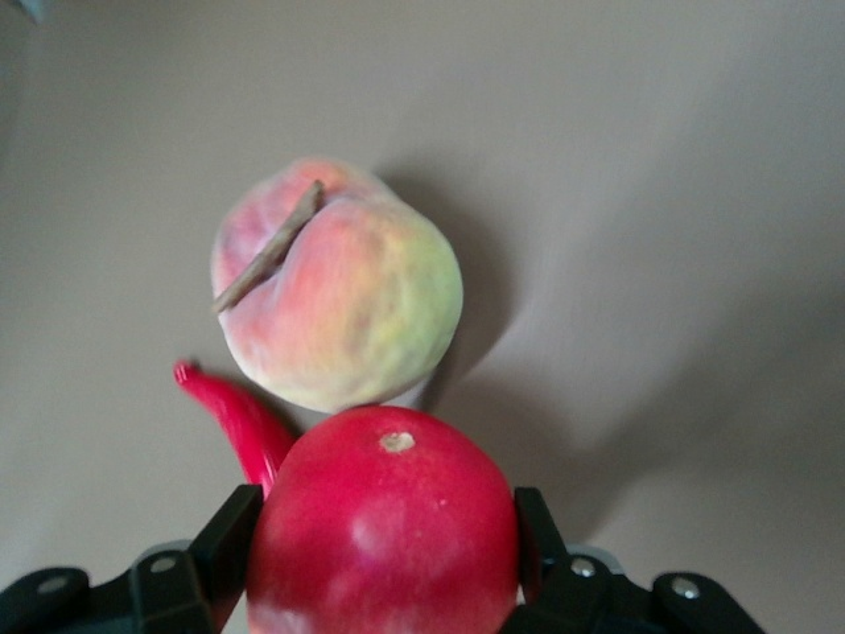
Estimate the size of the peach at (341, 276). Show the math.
Actual size ≈ 7.4 cm
Opposite edges: (256, 382), (402, 202)
Size in the image = √((402 - 256)² + (382 - 202)²) = 232 px
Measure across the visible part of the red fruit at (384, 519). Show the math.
Actual size ≈ 6.6 cm
Opposite edges: (259, 519), (515, 519)
Size in the image = 515 - 259 = 256 px
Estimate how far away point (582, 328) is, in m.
0.182
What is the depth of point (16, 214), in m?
0.290
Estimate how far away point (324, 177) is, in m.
0.169
